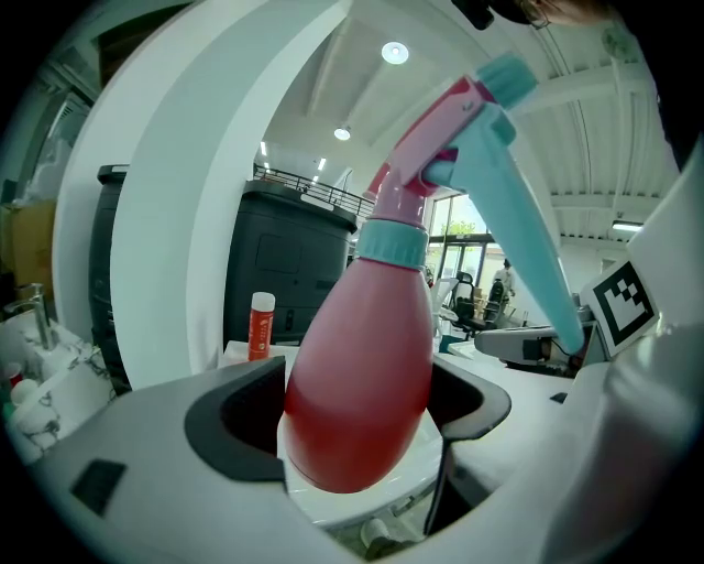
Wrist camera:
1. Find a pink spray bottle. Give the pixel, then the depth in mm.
<362, 386>, 65 millimetres
